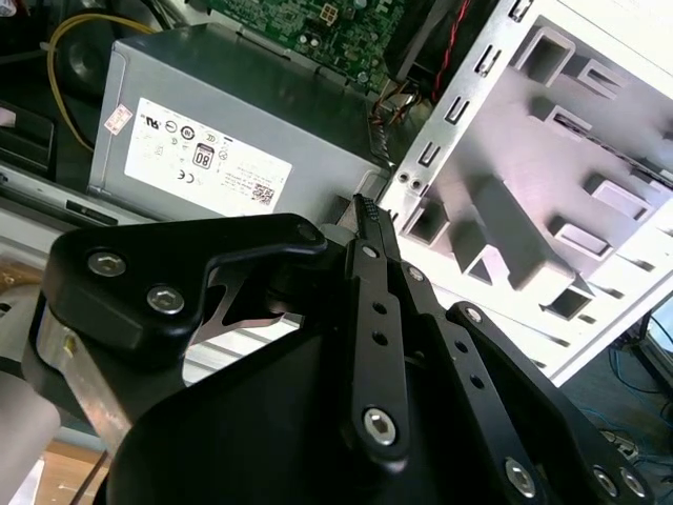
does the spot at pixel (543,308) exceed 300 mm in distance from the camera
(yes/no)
yes
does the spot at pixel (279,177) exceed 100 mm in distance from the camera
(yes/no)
yes
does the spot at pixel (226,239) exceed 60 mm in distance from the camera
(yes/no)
yes
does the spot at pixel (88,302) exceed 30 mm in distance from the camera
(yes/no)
yes
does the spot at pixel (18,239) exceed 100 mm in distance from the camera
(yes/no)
yes
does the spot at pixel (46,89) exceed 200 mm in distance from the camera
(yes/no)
yes
